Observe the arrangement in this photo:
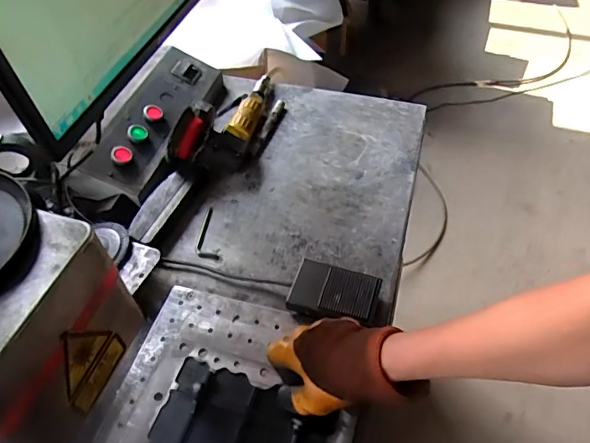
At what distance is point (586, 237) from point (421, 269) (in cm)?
56.6

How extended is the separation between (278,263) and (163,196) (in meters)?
0.191

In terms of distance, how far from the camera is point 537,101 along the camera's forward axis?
208.0 cm

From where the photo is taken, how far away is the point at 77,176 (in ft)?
2.156

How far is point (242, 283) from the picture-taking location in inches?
23.59

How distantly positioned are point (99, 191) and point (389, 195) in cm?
41.8

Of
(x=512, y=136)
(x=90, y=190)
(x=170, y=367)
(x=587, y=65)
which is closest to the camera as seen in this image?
(x=170, y=367)

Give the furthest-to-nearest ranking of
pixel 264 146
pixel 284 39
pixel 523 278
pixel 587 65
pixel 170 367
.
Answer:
pixel 587 65 > pixel 284 39 > pixel 523 278 > pixel 264 146 > pixel 170 367

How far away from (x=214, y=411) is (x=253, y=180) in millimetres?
349

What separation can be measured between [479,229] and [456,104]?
2.316 ft

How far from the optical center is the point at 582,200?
1.694m

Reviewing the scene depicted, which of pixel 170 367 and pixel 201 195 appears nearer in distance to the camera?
pixel 170 367

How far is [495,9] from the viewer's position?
2456mm

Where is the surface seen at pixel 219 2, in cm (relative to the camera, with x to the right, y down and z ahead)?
(-27.6, -79.7, 171.7)

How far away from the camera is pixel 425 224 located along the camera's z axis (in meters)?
1.596

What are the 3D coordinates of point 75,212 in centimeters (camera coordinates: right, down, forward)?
(-31.1, -1.2, 66.7)

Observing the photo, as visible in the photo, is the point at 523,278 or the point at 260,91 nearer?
the point at 260,91

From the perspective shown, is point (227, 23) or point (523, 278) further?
point (227, 23)

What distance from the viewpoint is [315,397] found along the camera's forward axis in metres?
0.426

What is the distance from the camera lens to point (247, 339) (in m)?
0.549

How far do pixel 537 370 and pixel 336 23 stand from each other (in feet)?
5.249

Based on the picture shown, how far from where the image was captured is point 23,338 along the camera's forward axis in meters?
0.209

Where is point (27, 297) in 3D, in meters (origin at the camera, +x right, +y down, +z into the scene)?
(-0.121, 0.034, 0.214)
